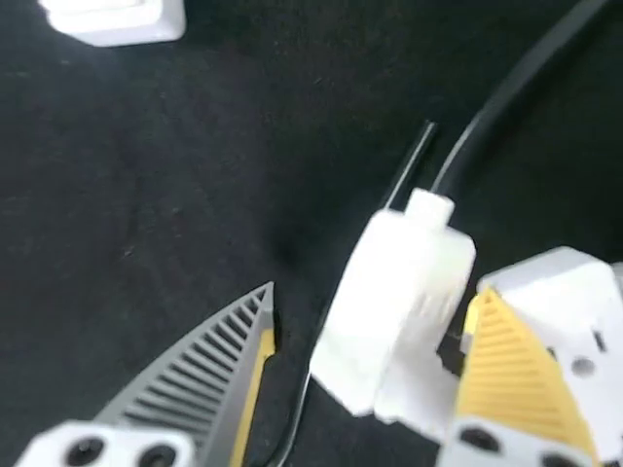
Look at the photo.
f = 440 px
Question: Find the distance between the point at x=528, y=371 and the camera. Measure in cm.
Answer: Around 8.5 cm

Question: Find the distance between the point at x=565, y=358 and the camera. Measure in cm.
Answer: Around 11.3 cm

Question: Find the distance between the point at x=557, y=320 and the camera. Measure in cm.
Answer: Around 11.2 cm

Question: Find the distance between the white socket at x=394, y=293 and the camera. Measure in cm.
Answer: Around 10.5 cm

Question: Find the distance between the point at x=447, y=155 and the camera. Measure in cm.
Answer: Around 12.4 cm

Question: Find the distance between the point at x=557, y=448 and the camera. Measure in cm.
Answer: Around 6.7 cm

